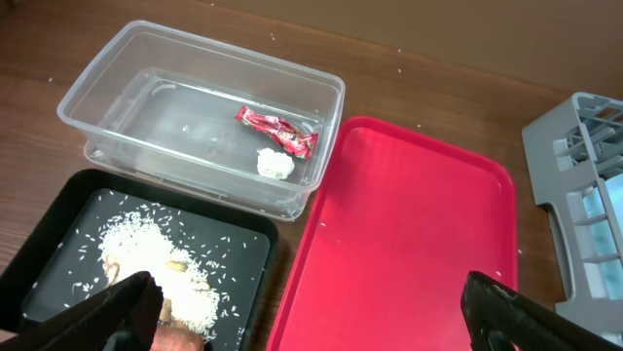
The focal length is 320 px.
Query: How far would I have to move to get from the spot at pixel <303, 276> to the black tray at <58, 254> in a straight line in metres? Roughly is fine.
Result: Just about 0.30 metres.
Query: What's the spatial distance between the spot at pixel <173, 56> and the spot at pixel <99, 123> in metres? Roughly is fine.
Result: Estimated: 0.14 metres.
Query: What's the camera depth reading for the black tray at <58, 254> in metres? Roughly is fine.
Result: I'd say 0.38 metres.
Query: Please tell me the depth of the spot at pixel <99, 123> as seen from the camera. (in metres) Roughly is fine.
Result: Looks like 0.43 metres.
Query: Camera-to-spot at pixel <215, 63> range in metres? Roughly is fine.
Result: I'd say 0.46 metres.
Query: What depth does the camera see the spot at pixel <47, 182> at in metres? Roughly is fine.
Result: Roughly 0.42 metres from the viewpoint.
